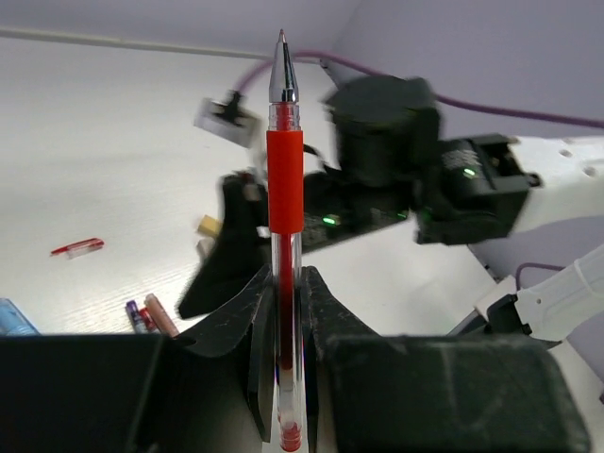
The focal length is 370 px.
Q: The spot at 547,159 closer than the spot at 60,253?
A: Yes
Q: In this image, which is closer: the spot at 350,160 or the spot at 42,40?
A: spot at 350,160
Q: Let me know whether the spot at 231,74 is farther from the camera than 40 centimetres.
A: Yes
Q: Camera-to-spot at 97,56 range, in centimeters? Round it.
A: 60
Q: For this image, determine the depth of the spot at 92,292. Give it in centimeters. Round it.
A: 39
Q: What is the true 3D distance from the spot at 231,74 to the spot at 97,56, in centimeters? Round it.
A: 25
